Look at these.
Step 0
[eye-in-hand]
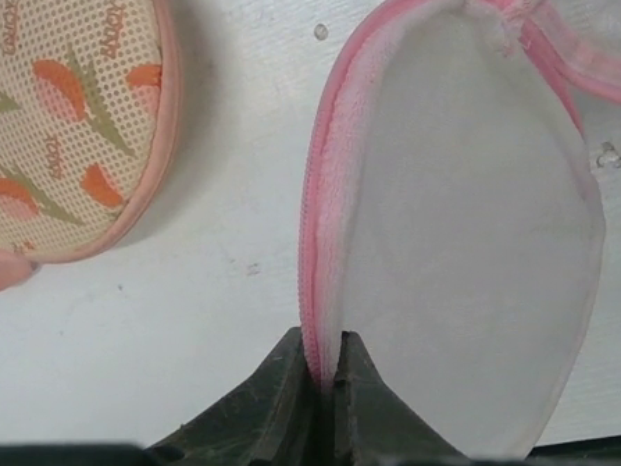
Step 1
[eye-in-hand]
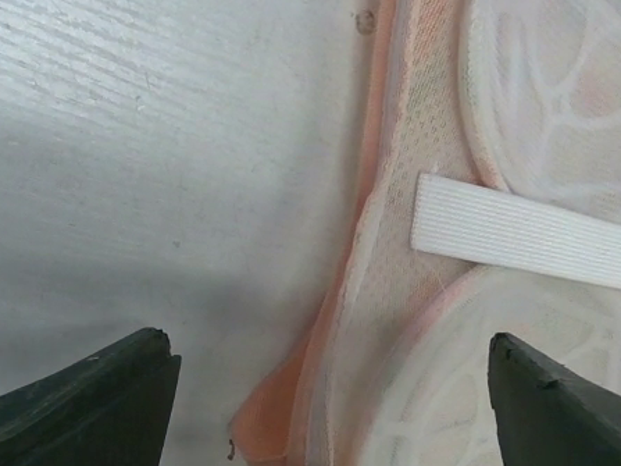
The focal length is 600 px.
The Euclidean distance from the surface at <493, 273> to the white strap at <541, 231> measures 23 mm.
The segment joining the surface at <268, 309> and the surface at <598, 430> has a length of 109 mm.
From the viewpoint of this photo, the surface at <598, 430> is 80 mm away.
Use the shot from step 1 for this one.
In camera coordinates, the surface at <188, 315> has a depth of 166 mm.
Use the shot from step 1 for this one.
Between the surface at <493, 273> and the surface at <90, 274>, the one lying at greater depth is the surface at <493, 273>.
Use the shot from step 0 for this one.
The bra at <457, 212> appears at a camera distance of 172 mm.
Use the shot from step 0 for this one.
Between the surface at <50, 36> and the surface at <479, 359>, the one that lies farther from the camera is the surface at <50, 36>.
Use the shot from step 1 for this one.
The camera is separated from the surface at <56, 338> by 152 mm.
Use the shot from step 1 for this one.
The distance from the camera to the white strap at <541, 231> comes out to 196 mm.
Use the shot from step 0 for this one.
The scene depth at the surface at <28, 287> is 381 mm.
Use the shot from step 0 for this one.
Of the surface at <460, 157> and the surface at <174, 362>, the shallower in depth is the surface at <460, 157>.
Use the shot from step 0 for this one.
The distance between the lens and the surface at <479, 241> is 180 mm.
